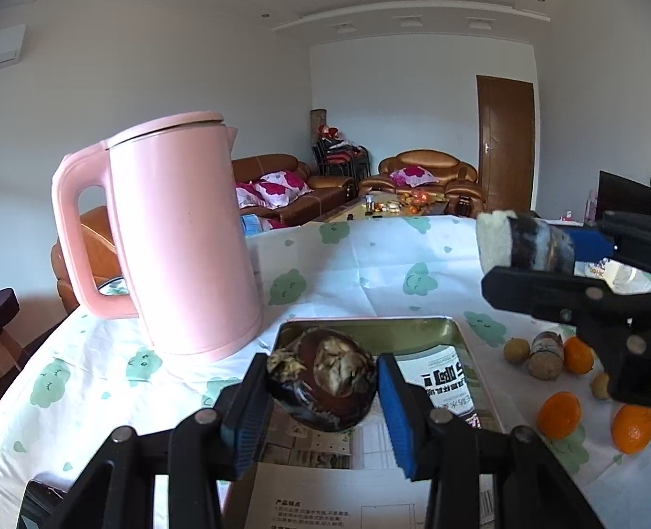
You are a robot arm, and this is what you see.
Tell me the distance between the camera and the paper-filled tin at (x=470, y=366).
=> About 7.2 in.
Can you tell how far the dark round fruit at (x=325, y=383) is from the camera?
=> About 3.8 in from the camera.
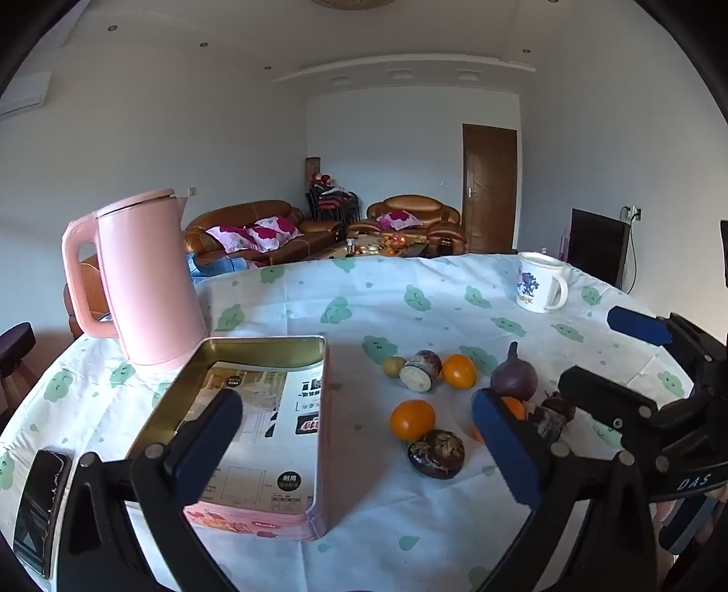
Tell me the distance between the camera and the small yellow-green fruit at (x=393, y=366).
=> About 11.5 in.
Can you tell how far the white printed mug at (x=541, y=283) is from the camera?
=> About 16.3 in from the camera.
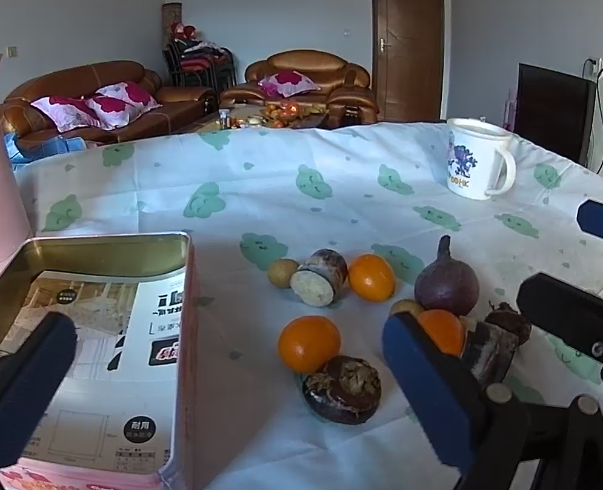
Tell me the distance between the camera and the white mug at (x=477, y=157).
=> About 17.8 in.
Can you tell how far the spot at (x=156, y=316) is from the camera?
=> About 10.1 in from the camera.
